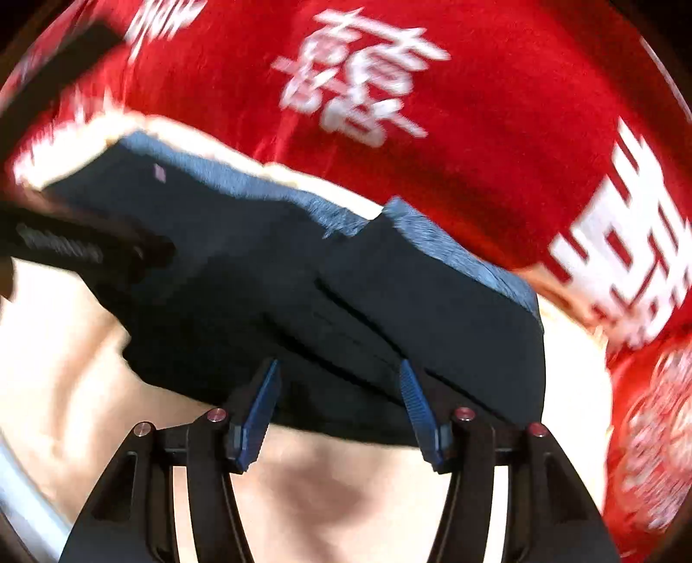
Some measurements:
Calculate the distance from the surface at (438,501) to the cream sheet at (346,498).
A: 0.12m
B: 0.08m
B
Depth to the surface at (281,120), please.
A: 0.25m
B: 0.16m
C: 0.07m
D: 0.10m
A
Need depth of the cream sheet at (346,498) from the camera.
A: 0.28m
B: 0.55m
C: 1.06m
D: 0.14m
D
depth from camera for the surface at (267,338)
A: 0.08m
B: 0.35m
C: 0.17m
C
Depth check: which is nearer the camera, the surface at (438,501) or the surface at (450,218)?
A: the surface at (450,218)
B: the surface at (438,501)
B
